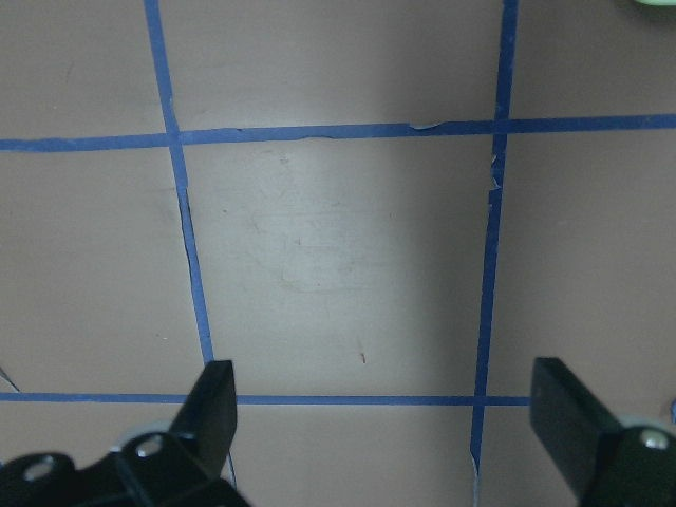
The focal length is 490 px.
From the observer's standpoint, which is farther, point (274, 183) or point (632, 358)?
point (632, 358)

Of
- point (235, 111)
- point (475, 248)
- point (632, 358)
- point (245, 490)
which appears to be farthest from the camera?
point (245, 490)

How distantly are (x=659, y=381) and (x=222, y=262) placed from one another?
15.14 inches

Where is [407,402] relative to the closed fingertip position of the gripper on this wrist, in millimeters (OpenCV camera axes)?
(43, 97, 285)

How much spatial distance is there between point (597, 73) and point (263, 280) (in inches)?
11.38

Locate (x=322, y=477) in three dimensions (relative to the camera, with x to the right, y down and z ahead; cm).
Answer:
(-2.3, 22.1, 48.3)

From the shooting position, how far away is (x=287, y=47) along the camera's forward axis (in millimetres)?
342

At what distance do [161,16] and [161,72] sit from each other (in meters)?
0.037

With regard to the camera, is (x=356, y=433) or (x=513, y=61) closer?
(x=513, y=61)

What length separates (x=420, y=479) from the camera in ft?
1.562

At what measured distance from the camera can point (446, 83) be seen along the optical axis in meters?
0.345

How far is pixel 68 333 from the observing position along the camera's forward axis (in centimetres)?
43.8

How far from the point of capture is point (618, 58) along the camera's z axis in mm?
333

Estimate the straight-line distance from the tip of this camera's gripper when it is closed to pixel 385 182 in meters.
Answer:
0.232

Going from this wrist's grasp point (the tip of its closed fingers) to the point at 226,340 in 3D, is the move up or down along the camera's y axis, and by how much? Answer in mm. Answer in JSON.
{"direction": "down", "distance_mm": 39}

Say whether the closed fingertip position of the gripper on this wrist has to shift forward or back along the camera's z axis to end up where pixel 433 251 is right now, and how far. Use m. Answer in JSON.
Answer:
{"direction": "forward", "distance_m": 0.230}

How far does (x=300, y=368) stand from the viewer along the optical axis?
1.433 ft

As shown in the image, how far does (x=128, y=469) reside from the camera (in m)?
0.092

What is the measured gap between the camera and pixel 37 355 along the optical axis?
44.9 centimetres

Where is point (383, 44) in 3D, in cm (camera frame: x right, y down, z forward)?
(2.6, -14.2, 33.8)

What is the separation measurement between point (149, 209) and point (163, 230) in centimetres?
2.0

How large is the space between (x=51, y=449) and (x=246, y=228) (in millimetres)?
319

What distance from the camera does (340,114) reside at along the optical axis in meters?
0.356

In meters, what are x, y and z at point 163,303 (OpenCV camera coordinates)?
(-0.156, 0.044, 0.421)

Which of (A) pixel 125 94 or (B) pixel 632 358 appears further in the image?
(B) pixel 632 358

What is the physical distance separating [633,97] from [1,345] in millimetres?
558

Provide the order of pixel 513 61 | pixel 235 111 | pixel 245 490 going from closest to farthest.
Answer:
pixel 513 61 → pixel 235 111 → pixel 245 490
